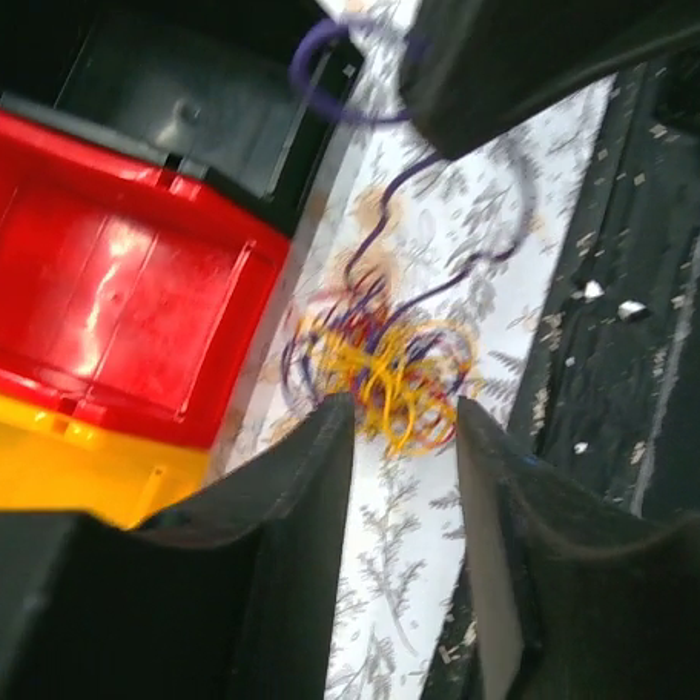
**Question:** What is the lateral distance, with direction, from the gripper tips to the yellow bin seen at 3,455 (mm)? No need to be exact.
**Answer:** 226 millimeters to the left

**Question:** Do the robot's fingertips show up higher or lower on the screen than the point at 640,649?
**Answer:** higher

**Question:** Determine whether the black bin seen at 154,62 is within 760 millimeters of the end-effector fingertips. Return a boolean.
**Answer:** true

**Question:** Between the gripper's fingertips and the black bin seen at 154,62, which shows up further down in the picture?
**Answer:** the gripper's fingertips

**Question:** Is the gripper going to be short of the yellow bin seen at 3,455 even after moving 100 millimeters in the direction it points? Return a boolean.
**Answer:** false

